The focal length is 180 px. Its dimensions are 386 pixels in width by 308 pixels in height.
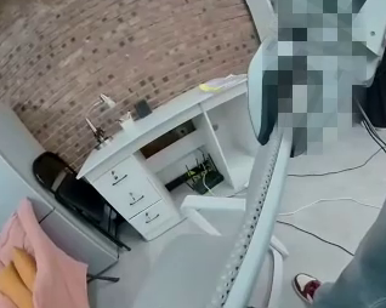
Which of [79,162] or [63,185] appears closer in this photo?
[63,185]

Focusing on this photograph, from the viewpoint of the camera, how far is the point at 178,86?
163.8 centimetres

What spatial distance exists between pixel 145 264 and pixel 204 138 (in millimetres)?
1120

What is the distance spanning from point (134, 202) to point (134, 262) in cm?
49.8

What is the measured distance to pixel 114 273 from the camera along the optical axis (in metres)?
1.18

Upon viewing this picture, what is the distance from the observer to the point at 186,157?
175.6 centimetres

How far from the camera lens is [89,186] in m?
1.41

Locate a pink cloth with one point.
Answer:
(27, 279)

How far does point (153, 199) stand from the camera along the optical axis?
4.124ft

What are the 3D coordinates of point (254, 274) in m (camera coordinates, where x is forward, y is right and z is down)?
(0.076, 0.032, 0.060)

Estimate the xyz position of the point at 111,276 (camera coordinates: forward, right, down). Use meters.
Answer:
(1.172, -0.682, 0.926)

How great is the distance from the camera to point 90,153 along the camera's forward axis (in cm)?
154.4

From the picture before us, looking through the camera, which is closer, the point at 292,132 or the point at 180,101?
the point at 292,132

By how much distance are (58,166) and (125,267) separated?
3.133 ft

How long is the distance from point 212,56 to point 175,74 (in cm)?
37.1

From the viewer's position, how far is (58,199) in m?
1.07

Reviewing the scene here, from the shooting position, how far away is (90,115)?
147.1 centimetres

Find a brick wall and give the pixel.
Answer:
(89, 26)

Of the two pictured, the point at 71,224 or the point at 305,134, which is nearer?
the point at 305,134
